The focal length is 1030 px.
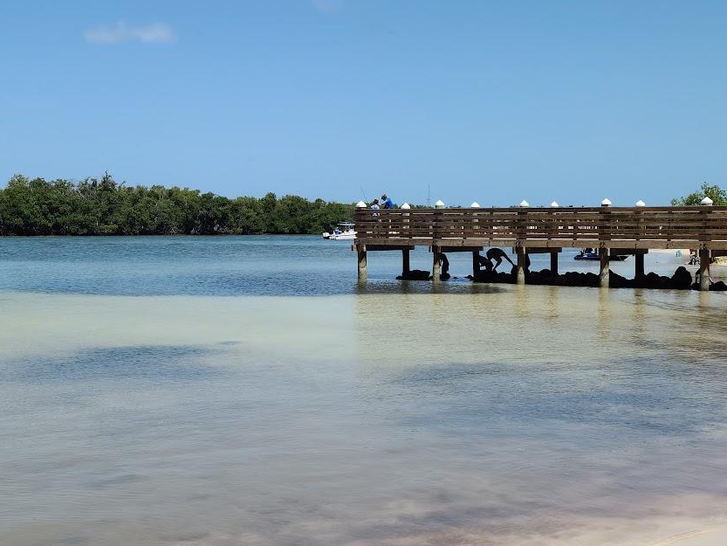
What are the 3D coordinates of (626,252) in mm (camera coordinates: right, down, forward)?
(8941, -664, 35897)

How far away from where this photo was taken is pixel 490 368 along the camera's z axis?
16.7 metres

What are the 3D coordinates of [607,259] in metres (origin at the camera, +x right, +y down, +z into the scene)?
(8.06, -0.41, 34.73)

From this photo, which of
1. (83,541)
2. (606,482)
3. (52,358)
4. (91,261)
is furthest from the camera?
(91,261)

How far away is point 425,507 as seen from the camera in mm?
8359

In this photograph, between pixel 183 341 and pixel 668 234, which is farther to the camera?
pixel 668 234

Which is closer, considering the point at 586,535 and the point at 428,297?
the point at 586,535

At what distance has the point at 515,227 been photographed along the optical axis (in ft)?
118

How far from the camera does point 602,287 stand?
3412 centimetres

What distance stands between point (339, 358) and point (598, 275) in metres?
21.3

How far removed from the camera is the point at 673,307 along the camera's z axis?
2817 centimetres

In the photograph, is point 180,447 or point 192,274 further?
point 192,274

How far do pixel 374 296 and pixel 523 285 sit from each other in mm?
6328

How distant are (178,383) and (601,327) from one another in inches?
454

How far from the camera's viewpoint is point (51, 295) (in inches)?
1415

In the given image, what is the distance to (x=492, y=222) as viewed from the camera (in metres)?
36.8

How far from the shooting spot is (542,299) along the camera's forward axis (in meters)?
31.5

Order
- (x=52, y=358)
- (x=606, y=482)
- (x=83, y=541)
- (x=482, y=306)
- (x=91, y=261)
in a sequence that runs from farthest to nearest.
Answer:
(x=91, y=261) → (x=482, y=306) → (x=52, y=358) → (x=606, y=482) → (x=83, y=541)

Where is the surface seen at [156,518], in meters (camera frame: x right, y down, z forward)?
(-1.64, 1.94, 7.98)

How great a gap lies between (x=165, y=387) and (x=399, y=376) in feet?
11.7

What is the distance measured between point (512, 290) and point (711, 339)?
14.5m

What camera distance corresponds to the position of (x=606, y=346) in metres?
19.8

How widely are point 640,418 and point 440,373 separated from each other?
4383mm
